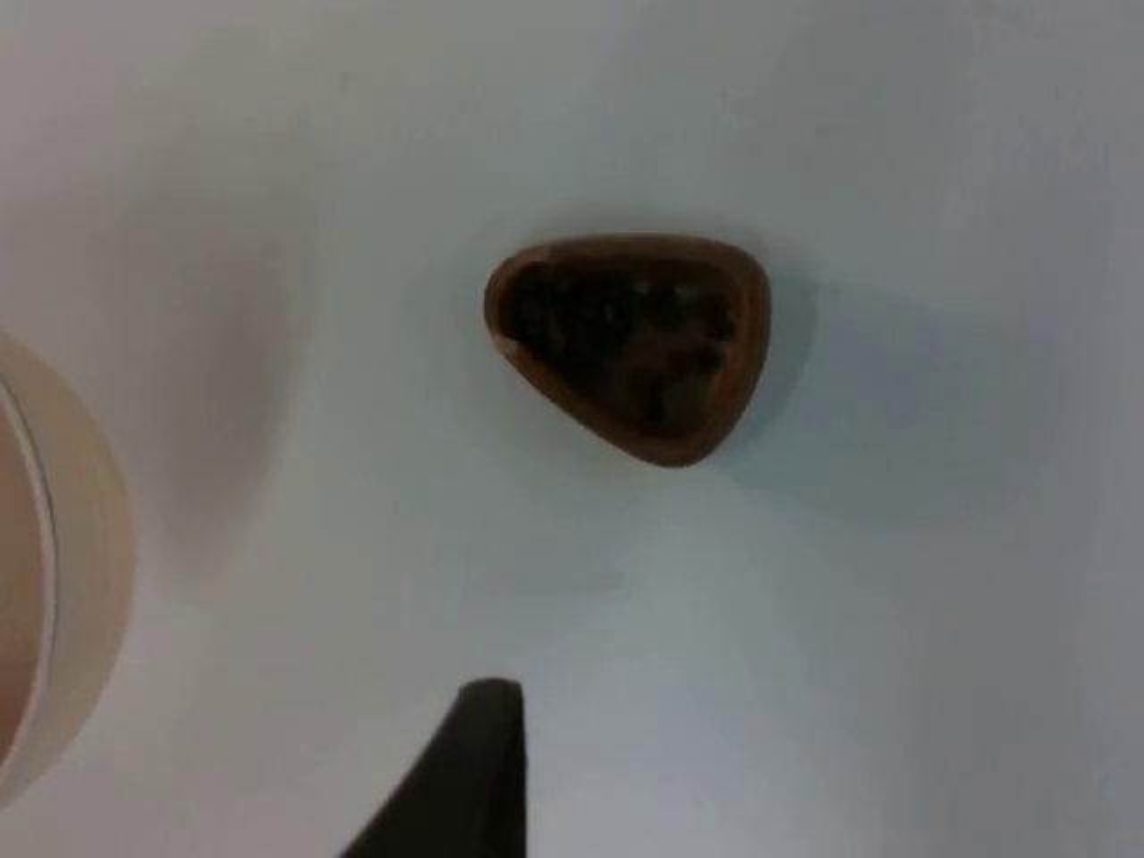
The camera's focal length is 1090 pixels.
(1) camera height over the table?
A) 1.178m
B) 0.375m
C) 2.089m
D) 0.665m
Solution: B) 0.375m
